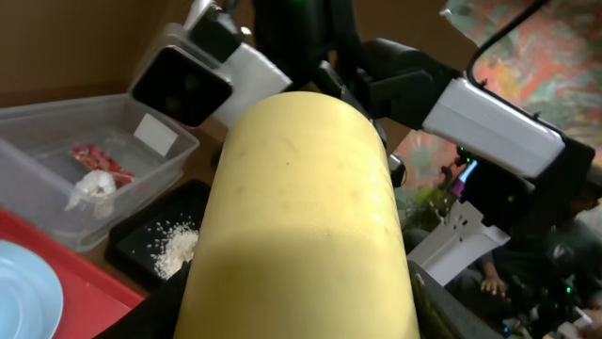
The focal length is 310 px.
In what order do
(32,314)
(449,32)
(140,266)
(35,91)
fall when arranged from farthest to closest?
(449,32)
(35,91)
(140,266)
(32,314)

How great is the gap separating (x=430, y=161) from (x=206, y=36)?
6.578 ft

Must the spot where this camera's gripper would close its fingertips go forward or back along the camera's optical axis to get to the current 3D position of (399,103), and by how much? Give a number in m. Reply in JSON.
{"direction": "forward", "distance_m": 0.147}

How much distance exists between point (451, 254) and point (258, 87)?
0.343 meters

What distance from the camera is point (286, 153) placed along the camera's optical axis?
0.071 metres

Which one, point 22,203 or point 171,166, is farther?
point 171,166

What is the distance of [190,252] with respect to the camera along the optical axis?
1.714 ft

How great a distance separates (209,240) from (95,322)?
15.60 inches

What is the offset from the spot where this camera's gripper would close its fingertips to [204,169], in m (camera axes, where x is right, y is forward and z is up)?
(-0.243, 0.669, 0.035)

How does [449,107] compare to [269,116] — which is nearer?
[269,116]

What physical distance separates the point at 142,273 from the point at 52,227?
0.129 m

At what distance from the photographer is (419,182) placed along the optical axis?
2.009 metres

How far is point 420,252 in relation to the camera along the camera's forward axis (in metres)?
0.424

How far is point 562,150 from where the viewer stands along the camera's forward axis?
31.3 centimetres

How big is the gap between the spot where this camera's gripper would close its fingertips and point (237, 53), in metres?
0.127

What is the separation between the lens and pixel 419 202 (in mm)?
2034

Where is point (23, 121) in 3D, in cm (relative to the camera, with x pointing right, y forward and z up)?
(-37.5, 40.8, 6.7)

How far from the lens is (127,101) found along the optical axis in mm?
614

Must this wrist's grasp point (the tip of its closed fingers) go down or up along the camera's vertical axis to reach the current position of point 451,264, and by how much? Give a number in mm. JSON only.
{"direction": "down", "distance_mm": 89}

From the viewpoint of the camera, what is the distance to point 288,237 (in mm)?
59

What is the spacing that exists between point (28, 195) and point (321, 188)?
1.507 feet

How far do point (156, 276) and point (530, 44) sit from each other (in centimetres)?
233.3

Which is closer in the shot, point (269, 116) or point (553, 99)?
point (269, 116)

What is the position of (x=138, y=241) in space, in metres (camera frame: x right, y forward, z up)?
(-0.257, 0.477, -0.112)

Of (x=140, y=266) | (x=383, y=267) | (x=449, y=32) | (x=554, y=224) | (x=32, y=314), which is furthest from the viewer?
(x=449, y=32)

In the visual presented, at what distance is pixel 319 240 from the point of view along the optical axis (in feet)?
0.194

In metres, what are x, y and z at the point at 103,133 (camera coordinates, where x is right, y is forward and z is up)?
(-0.393, 0.600, 0.074)
